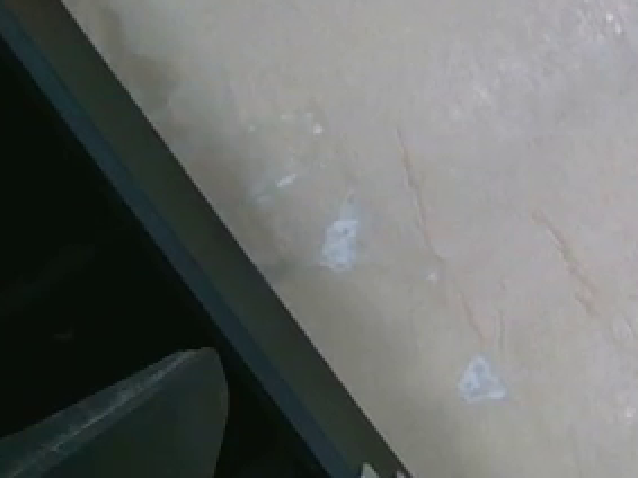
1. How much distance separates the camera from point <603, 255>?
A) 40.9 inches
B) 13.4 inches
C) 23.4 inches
B
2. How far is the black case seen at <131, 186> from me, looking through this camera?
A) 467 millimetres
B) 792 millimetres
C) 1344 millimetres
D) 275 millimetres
D
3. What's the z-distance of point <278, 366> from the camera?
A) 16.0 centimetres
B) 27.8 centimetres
B
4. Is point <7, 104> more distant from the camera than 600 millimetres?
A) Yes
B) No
B
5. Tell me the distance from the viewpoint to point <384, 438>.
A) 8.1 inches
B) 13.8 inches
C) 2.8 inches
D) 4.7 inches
B
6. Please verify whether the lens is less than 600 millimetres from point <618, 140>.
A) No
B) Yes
B
